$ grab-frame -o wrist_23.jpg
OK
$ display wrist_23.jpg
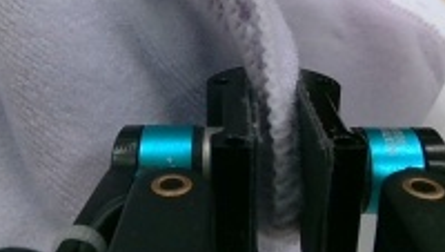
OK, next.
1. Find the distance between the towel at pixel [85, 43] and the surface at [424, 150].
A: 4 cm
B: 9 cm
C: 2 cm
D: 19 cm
B
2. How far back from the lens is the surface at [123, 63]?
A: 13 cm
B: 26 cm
A
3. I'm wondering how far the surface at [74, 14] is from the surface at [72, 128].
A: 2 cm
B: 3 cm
B
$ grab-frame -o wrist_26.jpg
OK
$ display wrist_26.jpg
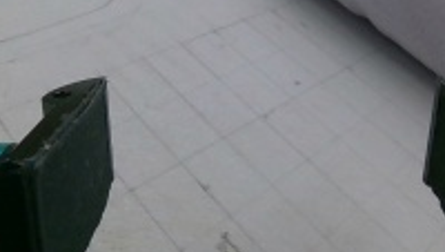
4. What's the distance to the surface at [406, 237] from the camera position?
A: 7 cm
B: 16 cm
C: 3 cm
B
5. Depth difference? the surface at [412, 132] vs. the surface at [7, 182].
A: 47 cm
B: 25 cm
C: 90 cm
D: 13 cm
D
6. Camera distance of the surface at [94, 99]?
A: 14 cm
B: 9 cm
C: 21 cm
B
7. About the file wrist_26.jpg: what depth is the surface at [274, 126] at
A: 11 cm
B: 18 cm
B
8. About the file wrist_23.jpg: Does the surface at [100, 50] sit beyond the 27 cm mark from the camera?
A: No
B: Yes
A
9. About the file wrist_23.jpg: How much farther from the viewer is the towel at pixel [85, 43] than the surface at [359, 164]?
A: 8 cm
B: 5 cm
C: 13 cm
B
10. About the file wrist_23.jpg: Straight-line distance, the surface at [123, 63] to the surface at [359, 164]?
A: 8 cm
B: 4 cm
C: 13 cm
A
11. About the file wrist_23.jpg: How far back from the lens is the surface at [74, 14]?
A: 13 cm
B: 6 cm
A
